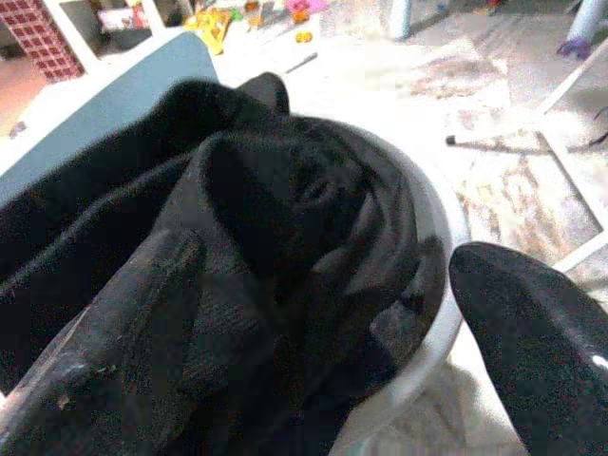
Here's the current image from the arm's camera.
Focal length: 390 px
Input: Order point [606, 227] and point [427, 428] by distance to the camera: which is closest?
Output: point [427, 428]
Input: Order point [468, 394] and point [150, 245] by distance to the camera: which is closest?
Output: point [150, 245]
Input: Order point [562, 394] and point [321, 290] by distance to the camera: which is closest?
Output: point [562, 394]
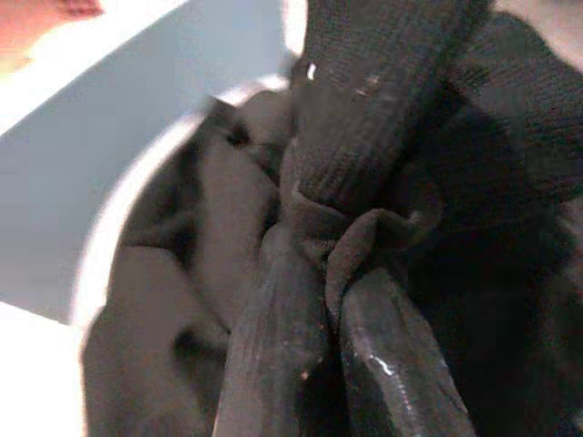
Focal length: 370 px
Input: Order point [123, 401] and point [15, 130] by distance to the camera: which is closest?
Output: point [123, 401]
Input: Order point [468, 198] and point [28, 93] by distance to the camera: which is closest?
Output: point [468, 198]
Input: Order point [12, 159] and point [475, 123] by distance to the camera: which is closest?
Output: point [475, 123]
